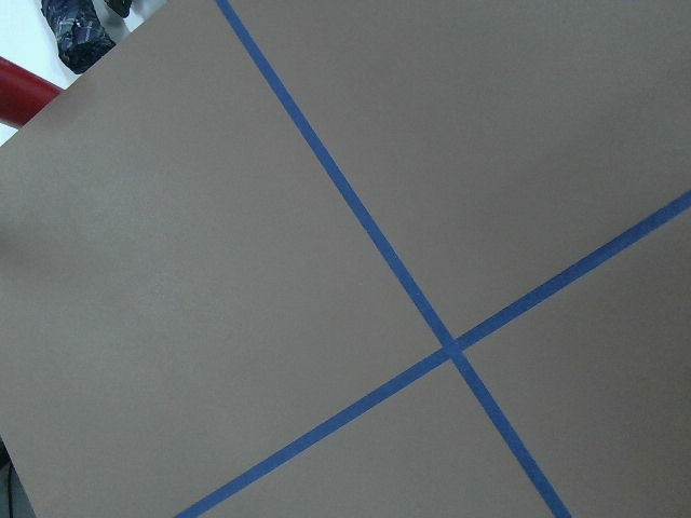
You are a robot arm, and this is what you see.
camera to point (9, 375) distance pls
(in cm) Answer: 47.5 centimetres
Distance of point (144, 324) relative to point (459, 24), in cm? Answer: 36.3 centimetres
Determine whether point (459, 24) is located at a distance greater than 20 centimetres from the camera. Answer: yes
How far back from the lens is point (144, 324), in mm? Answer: 443 millimetres
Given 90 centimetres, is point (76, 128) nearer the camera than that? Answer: yes
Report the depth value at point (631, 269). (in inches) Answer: 13.7 inches
